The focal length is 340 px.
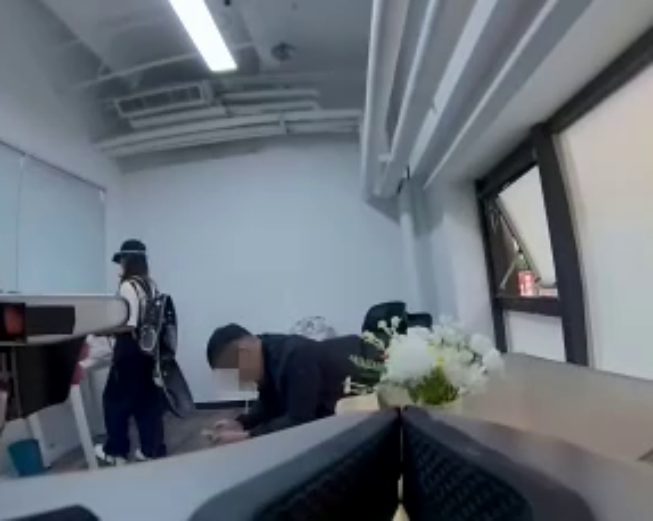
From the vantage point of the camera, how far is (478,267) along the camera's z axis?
217.6 centimetres

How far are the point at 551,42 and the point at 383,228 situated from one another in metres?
2.490

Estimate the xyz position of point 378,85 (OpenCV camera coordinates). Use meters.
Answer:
(0.204, -0.759, 1.372)

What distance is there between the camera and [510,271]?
2.098 meters

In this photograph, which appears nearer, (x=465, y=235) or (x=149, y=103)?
(x=465, y=235)

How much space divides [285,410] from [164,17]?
110.16 inches

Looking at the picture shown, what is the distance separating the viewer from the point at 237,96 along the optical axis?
9.911 ft

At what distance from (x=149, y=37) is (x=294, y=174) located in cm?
176.6

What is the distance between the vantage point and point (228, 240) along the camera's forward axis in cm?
337.6

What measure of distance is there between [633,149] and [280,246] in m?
2.888

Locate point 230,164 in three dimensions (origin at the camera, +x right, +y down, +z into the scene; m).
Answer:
(-0.985, -0.950, 3.459)

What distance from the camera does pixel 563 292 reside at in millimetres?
1285

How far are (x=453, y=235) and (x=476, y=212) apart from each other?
0.776ft

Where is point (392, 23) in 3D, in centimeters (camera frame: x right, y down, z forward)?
(18.9, -78.8, 98.6)

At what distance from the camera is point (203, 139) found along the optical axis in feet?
10.440

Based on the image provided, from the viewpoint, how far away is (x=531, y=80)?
0.962m

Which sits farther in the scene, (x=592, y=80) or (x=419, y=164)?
(x=419, y=164)

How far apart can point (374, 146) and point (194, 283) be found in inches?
88.22

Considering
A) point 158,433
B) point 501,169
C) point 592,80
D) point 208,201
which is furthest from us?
point 208,201

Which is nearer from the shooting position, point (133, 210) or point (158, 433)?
point (158, 433)

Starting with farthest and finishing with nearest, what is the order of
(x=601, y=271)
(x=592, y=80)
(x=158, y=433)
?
1. (x=158, y=433)
2. (x=601, y=271)
3. (x=592, y=80)

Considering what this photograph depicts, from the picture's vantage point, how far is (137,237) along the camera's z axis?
347.0 centimetres

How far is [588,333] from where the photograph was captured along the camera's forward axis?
3.991 ft
